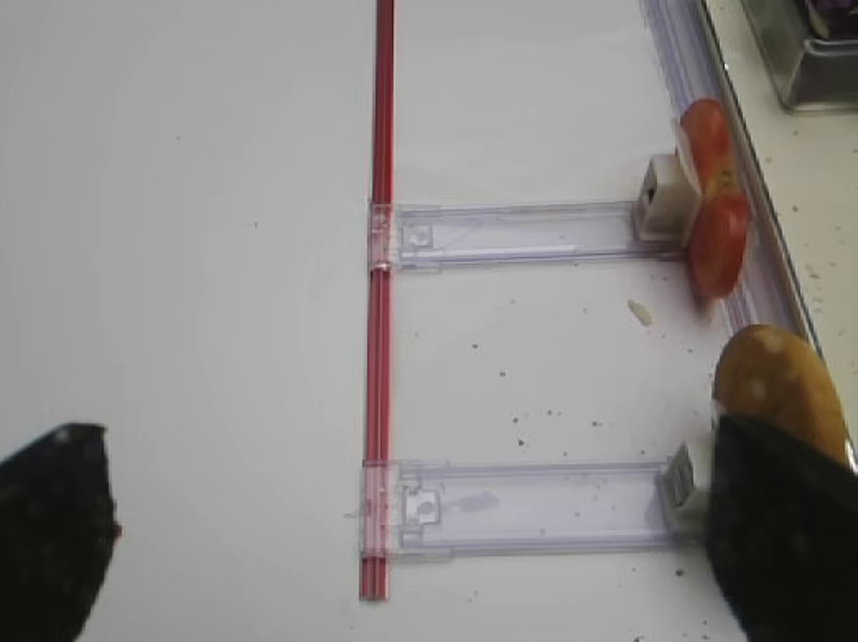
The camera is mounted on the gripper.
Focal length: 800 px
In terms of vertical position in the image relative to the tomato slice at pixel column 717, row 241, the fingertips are further down.
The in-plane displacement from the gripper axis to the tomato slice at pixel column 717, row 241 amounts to 13.4 centimeters to the right and 3.6 centimeters down.
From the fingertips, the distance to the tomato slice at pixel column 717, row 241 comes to 26.4 centimeters.
